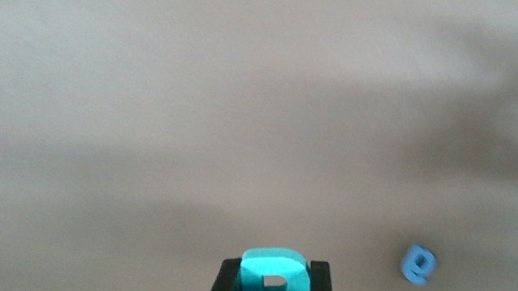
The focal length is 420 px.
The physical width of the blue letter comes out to 3.0 cm.
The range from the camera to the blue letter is 38.2 cm.
